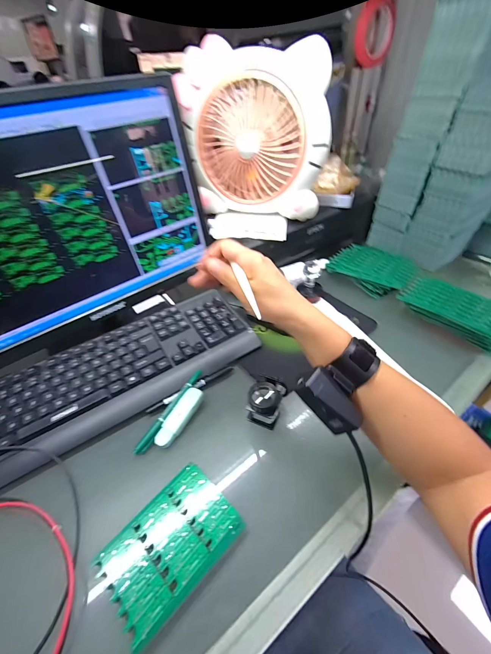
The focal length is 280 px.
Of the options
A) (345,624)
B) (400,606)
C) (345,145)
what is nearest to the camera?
(345,624)

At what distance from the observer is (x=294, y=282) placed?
585 mm

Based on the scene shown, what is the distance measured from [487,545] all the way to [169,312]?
47.5cm

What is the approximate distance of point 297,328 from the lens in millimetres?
286

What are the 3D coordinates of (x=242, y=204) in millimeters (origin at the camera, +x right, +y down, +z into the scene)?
(-6, -250, 572)

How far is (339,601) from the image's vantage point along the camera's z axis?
412 mm

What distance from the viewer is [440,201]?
563 mm

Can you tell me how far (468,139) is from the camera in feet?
1.602

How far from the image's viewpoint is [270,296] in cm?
28.4

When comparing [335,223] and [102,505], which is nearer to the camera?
[102,505]

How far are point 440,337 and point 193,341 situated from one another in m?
0.422

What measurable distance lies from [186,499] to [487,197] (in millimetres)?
749

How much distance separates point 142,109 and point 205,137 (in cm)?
14.7

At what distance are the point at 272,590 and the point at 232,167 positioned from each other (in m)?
0.611

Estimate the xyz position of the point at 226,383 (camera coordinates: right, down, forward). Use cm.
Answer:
(-2.9, 8.9, 43.6)

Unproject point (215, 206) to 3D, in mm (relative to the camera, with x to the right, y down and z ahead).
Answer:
(-64, -253, 588)

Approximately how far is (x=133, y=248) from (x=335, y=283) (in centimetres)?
43.0

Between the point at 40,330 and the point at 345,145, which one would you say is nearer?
the point at 40,330

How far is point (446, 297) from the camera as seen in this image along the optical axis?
0.499 metres

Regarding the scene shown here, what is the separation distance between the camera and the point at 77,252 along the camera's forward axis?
41.5cm

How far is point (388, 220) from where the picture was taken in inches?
26.11

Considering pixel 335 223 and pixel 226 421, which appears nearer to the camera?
pixel 226 421

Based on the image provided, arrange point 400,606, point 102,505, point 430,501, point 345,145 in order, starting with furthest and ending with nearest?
point 345,145
point 400,606
point 102,505
point 430,501
